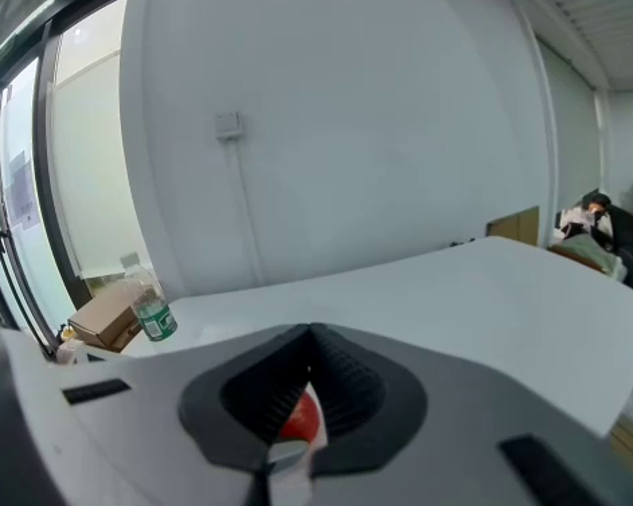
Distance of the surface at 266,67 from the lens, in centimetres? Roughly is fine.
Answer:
45 centimetres
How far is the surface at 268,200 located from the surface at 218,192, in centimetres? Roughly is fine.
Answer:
16 centimetres
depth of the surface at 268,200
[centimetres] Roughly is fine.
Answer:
61 centimetres
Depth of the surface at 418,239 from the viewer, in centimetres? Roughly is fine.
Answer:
77 centimetres
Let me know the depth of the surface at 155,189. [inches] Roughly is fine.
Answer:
20 inches
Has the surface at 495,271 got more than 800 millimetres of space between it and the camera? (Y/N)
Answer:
N
